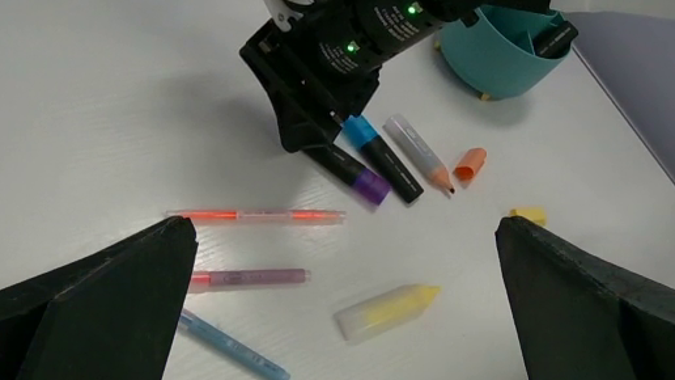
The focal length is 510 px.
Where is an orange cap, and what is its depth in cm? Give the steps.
Pixel: (472, 161)
Edge pixels: (460, 180), (481, 148)
Apparent span = sqrt((481 - 460)^2 + (180 - 148)^2) = 38 px
Real span ≈ 4.3 cm
Depth = focal length * real span / apparent span = 510 * 4.3 / 38 = 57.7 cm
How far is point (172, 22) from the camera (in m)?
0.490
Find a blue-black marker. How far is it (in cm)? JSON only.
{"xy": [363, 135], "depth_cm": 50.7}
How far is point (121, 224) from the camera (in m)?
0.375
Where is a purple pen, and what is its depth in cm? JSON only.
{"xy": [243, 277], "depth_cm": 39.0}
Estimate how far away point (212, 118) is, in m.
0.455
